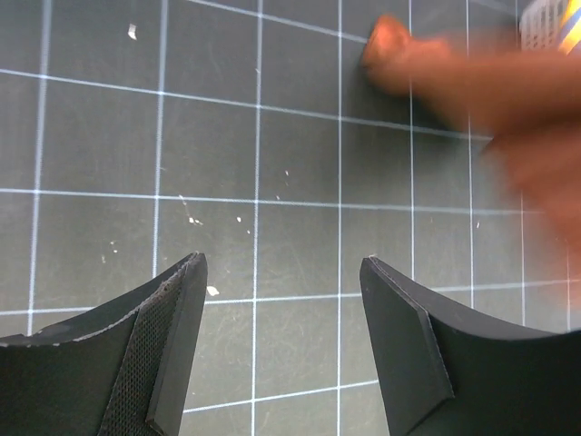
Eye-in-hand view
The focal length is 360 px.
### I want to know how far the spot at pixel (118, 232) is from the camera. I need it in inches. Leave out the unit.
13.6

### What's farther from the viewpoint: the spot at pixel (464, 247) or the spot at pixel (261, 163)?
spot at pixel (464, 247)

### Which has the larger depth value, the spot at pixel (132, 130) or the spot at pixel (315, 127)?
spot at pixel (315, 127)

### Between the spot at pixel (419, 94) and the spot at pixel (261, 163), what's the distance, in inches? Leave out the unit.
9.9

